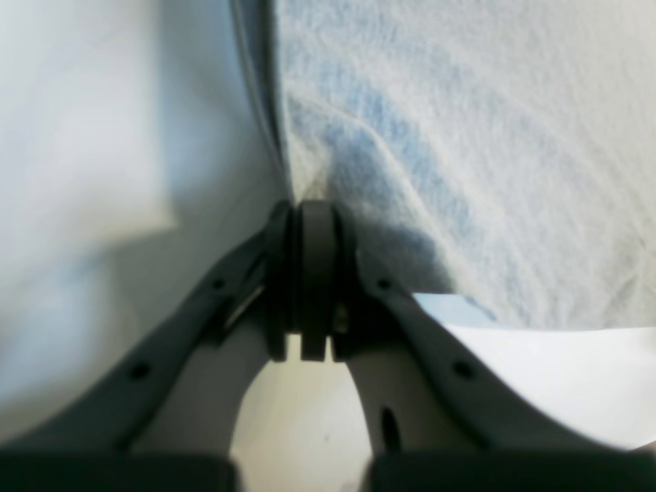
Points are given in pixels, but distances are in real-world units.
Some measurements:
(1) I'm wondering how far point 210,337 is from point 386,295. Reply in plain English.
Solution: Point 386,295 and point 210,337 are 38 mm apart.
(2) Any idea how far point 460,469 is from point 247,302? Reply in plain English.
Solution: The distance separating point 460,469 and point 247,302 is roughly 52 mm.
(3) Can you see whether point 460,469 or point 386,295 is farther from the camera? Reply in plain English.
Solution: Given point 460,469 and point 386,295, the farther one from the lens is point 386,295.
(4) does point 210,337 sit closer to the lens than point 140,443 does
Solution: No
